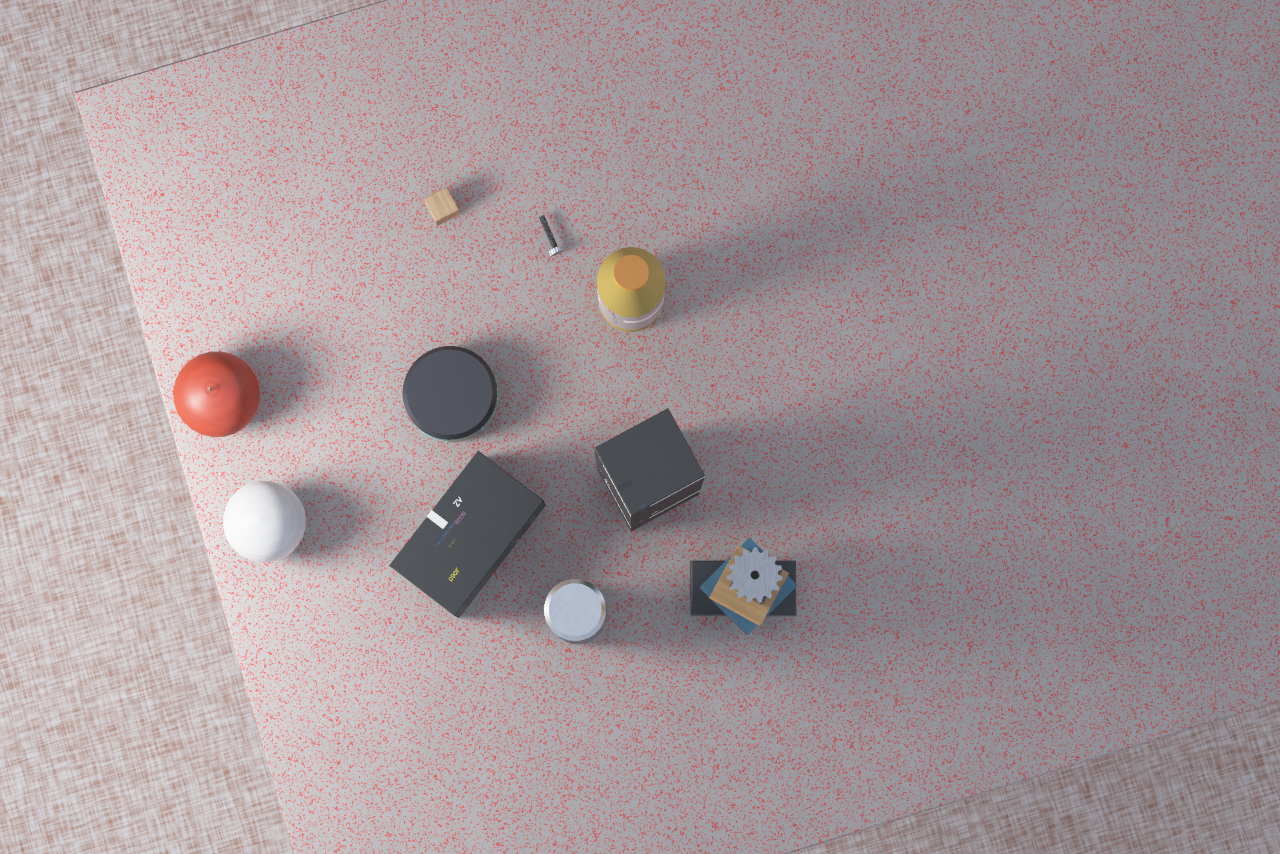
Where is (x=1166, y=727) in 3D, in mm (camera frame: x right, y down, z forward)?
(473, 270, 2397)

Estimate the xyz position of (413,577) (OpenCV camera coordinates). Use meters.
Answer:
(-0.199, 0.132, 2.346)

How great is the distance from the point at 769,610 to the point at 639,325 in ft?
0.94

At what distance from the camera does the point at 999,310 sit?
2.44m

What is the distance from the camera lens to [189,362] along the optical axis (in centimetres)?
237.6

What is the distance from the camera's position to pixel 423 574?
2.35m

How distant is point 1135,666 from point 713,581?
39.9 centimetres

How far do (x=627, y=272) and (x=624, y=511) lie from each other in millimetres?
206

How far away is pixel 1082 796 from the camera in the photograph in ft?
10.02

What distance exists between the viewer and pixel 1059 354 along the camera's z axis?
7.979 feet

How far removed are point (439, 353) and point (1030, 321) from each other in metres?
0.54

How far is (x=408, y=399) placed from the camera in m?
2.39

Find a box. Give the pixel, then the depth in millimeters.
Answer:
(468,534), 2351 millimeters

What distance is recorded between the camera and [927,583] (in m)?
2.41

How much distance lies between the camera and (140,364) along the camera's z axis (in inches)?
122.10

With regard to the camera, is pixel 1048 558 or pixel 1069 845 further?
pixel 1069 845

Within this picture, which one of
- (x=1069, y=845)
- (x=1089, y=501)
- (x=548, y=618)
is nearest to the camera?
(x=548, y=618)

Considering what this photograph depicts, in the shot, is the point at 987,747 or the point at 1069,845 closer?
the point at 987,747
